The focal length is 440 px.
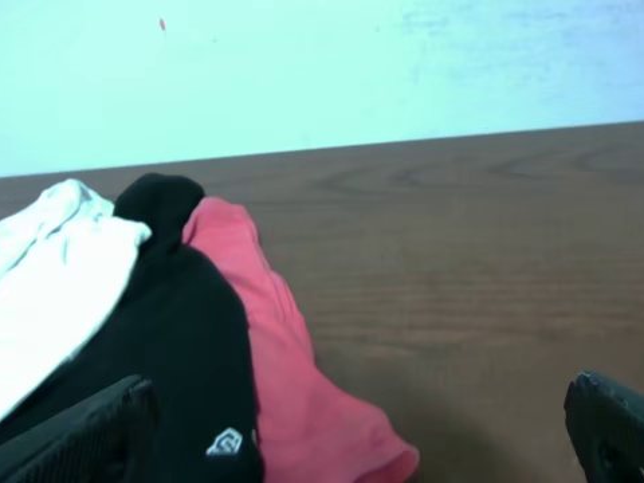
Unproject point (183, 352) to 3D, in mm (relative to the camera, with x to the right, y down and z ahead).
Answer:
(-92, 74, 300)

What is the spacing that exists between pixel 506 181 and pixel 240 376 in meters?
0.344

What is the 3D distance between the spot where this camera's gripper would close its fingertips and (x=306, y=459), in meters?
0.163

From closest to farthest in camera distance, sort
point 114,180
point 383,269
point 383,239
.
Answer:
point 383,269 < point 383,239 < point 114,180

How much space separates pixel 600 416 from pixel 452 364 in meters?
0.211

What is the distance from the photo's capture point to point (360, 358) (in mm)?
296

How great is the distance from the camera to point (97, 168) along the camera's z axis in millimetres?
618

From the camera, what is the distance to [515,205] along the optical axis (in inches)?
16.50

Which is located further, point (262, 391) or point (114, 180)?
point (114, 180)

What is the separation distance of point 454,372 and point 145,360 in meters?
0.203

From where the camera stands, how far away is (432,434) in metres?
0.245

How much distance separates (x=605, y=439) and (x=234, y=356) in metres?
0.246

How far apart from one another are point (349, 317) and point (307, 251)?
0.094 meters

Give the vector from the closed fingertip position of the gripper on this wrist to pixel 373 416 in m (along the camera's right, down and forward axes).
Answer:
(0.022, 0.066, 0.152)

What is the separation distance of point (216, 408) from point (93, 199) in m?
0.333

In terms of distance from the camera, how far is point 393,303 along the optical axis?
0.333 meters

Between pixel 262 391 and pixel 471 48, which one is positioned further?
pixel 471 48

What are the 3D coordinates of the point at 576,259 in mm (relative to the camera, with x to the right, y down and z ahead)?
(212, 15, 344)

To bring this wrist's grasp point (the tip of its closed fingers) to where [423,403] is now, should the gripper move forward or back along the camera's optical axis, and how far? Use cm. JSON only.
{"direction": "forward", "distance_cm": 16.7}

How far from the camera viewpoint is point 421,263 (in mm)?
368

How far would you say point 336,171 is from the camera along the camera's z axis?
525 mm

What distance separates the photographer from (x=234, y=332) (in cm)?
31.1

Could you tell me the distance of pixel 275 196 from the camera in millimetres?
494

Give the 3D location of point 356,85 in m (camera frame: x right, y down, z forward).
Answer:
(0.043, -0.192, 0.534)

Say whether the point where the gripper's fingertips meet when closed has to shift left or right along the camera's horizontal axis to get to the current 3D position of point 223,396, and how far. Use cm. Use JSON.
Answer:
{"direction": "left", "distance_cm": 6.7}

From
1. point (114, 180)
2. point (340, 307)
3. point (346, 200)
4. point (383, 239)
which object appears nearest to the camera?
point (340, 307)
